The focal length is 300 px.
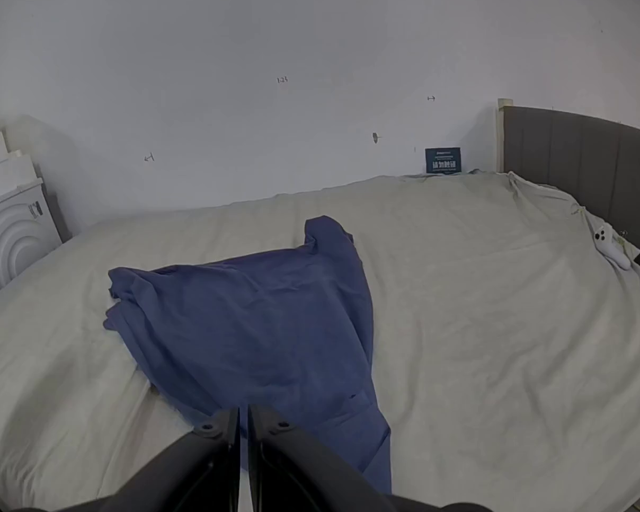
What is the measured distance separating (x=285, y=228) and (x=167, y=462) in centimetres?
77.9

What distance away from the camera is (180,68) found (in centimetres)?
101.8

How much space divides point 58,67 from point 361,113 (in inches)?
57.52

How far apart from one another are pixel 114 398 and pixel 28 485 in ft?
0.60

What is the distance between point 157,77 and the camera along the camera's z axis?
3.339 ft

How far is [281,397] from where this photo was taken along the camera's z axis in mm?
323

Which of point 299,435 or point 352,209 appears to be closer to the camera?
point 299,435

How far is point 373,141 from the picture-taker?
48.26 inches

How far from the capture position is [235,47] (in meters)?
1.01

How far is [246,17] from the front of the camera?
0.96m

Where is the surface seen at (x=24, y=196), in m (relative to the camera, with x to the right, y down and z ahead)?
(-1.317, -0.316, 0.894)

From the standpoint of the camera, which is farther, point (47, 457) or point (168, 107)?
point (168, 107)

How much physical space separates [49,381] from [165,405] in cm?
24.5

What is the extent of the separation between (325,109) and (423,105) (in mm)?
423

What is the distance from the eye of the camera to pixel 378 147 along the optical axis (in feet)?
4.06

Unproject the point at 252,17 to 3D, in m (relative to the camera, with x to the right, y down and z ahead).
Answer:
(-0.205, -0.971, 0.963)

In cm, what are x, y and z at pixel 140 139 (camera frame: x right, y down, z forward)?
(-77.3, -54.6, 112.2)

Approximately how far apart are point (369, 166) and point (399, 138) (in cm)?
18.5

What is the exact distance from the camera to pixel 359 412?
0.29m

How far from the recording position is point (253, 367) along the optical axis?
368mm

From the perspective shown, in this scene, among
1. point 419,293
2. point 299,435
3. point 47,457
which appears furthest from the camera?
point 419,293

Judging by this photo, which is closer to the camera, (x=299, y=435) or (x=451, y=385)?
(x=299, y=435)

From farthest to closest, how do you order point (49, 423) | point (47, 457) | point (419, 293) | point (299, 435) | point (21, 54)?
point (21, 54) > point (419, 293) > point (49, 423) > point (47, 457) > point (299, 435)
